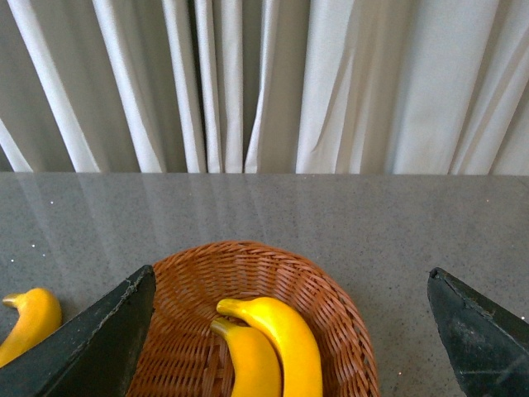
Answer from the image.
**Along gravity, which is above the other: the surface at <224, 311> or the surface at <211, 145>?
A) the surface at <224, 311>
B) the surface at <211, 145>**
B

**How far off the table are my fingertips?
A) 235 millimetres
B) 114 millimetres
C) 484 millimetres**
A

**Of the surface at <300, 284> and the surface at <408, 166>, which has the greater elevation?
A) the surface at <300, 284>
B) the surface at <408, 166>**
A

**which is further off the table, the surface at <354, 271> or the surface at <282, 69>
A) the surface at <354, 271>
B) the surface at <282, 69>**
B

